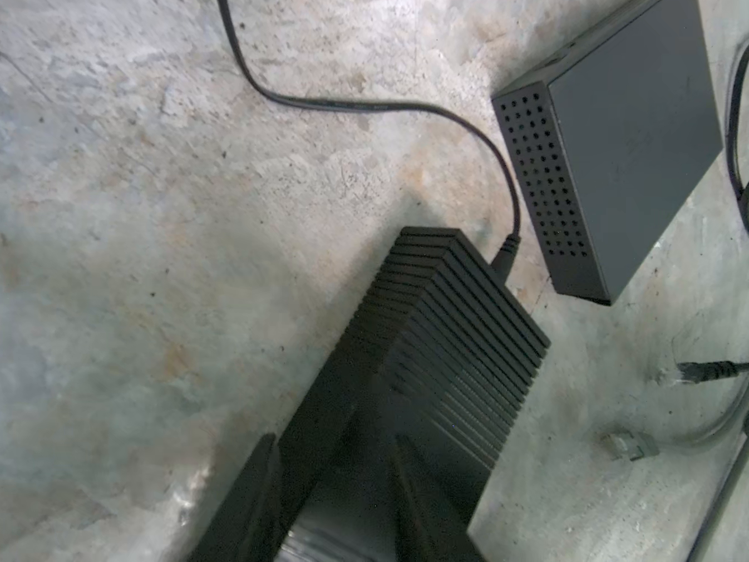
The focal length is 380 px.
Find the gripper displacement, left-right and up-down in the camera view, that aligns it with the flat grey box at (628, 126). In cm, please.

14.1cm right, 5.3cm up.

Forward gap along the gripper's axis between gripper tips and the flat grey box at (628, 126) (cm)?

Approx. 11.6cm.

